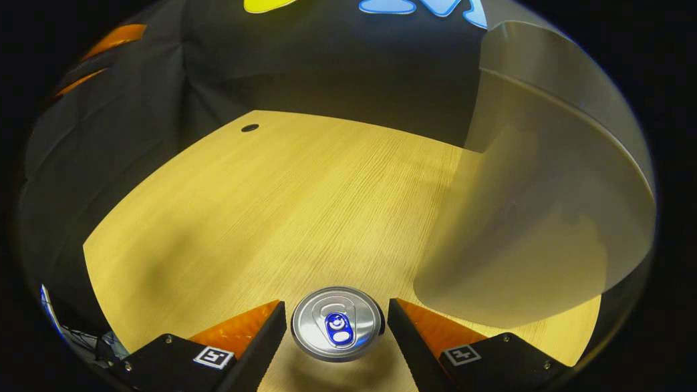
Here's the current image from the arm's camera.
is point (279, 155) nearer to camera compared to point (284, 268) -> No
Who is nearer to the camera, point (417, 79) or point (190, 151)? -> Point (417, 79)
Point (413, 160) vs point (304, 305): is the first one farther from the camera? -> Yes
What is the depth value of point (333, 364)? In centimeters, please. -> About 15.2cm
Taking depth into account, what's the distance between point (333, 364) and point (284, 268)? In centimeters, please. -> About 14.5cm
Point (279, 155) is how far from point (190, 151)? In centimeters, please. -> About 31.6cm
